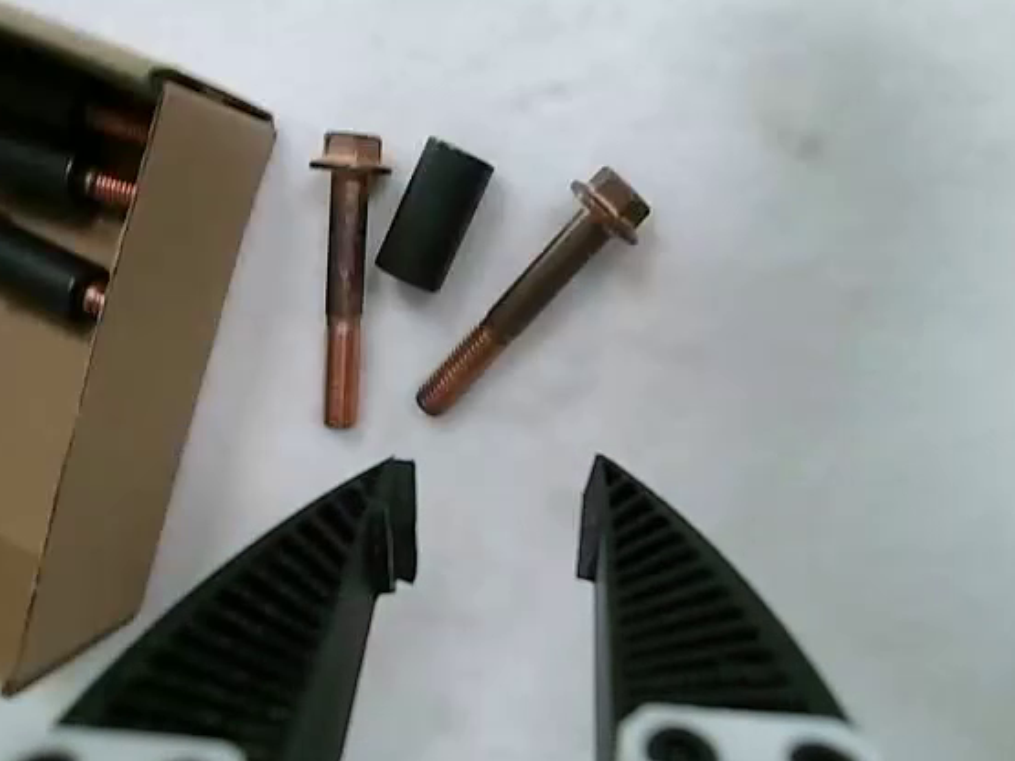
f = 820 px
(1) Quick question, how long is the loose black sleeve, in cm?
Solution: 3.6
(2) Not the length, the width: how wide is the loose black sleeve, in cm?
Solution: 1.8
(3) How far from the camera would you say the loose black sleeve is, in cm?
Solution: 20.9
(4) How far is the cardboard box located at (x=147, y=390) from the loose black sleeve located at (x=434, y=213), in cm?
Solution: 8.9
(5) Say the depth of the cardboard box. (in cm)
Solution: 21.8
